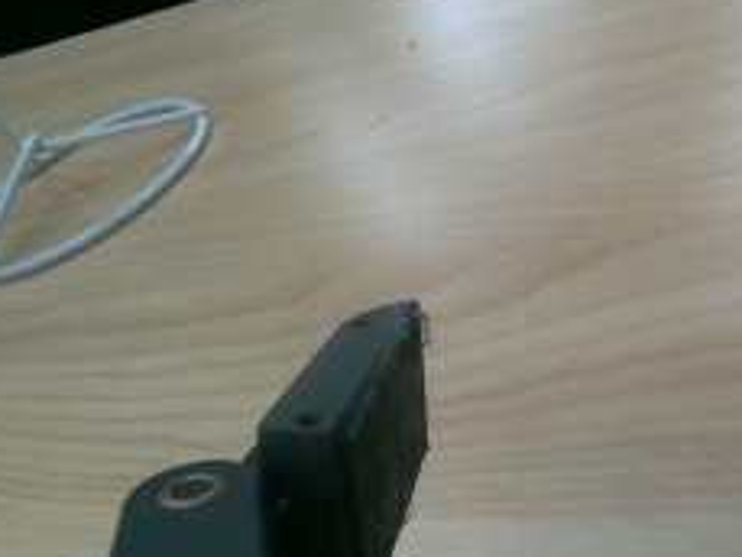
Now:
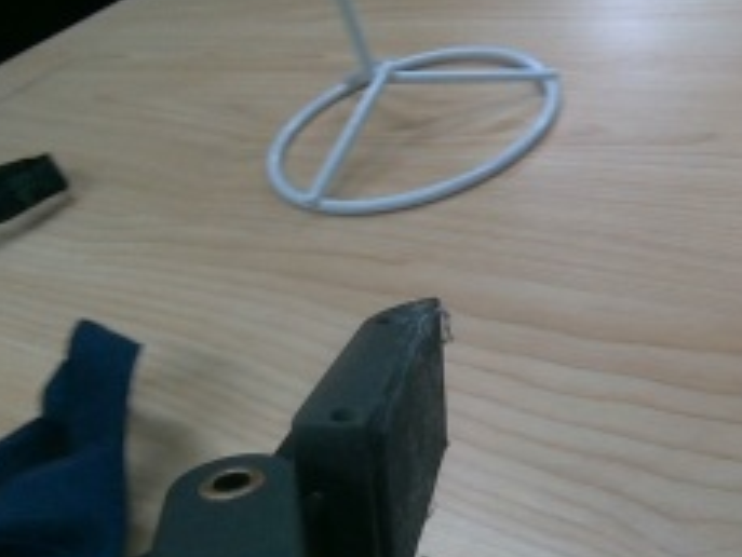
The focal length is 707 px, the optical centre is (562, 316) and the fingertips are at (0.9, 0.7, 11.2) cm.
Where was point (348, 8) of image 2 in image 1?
out of view
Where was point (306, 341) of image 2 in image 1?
out of view
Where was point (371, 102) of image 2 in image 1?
[17, 174]
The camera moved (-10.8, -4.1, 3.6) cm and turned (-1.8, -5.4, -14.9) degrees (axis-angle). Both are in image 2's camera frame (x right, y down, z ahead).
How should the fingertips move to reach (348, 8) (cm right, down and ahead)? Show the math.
Same point in image 1: out of view, so can't triangulate
Depth by eye ≈ 29.0 cm
Right of the camera ≈ -8.8 cm
Down from the camera ≈ -12.8 cm
From the fingertips = (right, down, depth) - fingertips = (-8.8, -12.8, 29.0) - (0.9, 0.7, 11.2) = (-9.7, -13.5, 17.8) cm
Would the fingertips close on that exact spot? no
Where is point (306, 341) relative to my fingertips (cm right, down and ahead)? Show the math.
Same point in image 1: out of view, so can't triangulate
Depth by eye ≈ 23.4 cm
Right of the camera = (x - centre x) * depth / focal length = (306 - 562) * 23.4 / 707 = -8.5 cm
Down from the camera = (y - centre y) * depth / focal length = (341 - 316) * 23.4 / 707 = 0.8 cm
From the fingertips = (right, down, depth) - fingertips = (-8.5, 0.8, 23.4) - (0.9, 0.7, 11.2) = (-9.4, 0.1, 12.2) cm
Would the fingertips close on that exact spot? no
